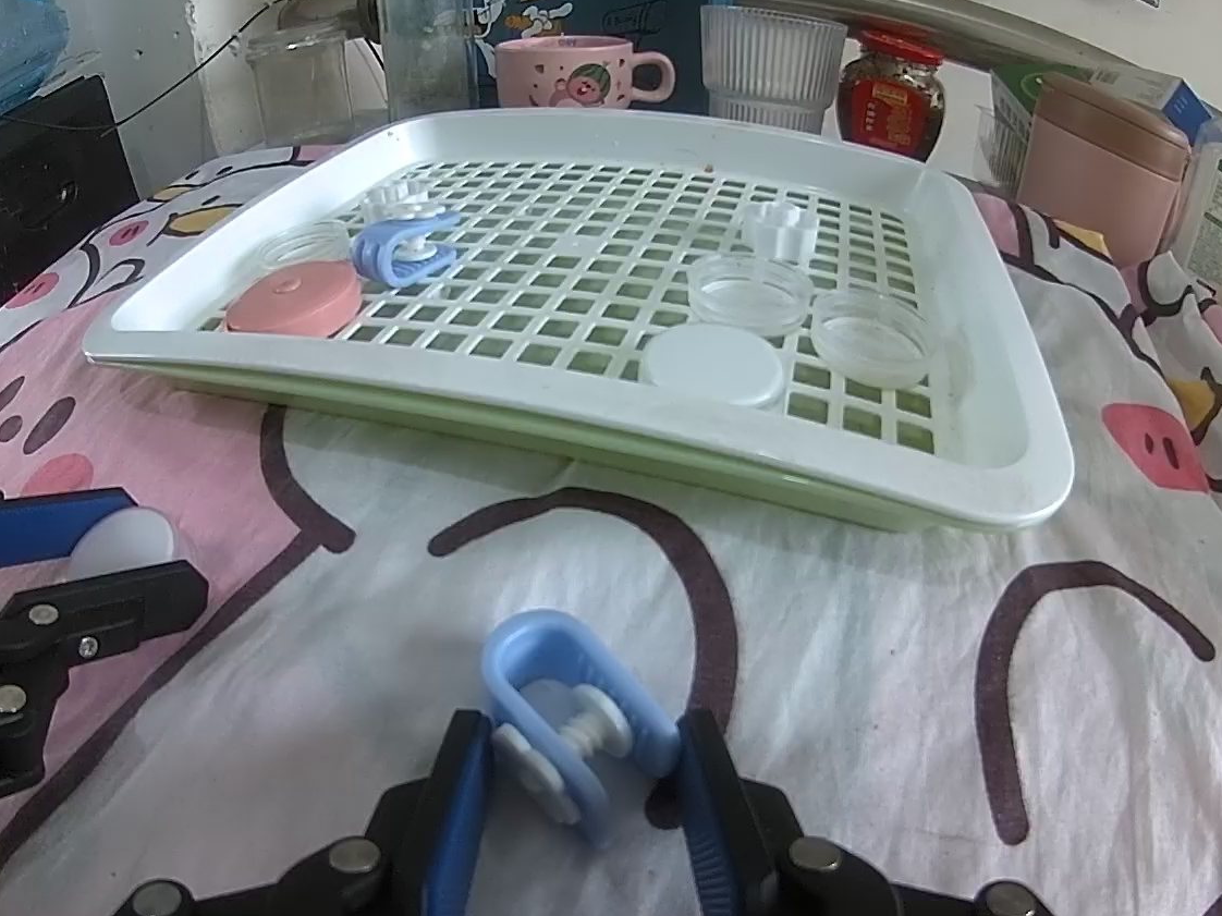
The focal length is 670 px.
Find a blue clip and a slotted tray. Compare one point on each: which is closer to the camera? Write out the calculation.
Blue clip: at (526, 648), depth ≈ 12.4 cm
Slotted tray: at (581, 235), depth ≈ 24.0 cm
Comparison: 12.4 < 24.0
Closer to the camera: blue clip
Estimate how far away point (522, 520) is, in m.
0.158
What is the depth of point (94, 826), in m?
0.102
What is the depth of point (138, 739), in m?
0.118
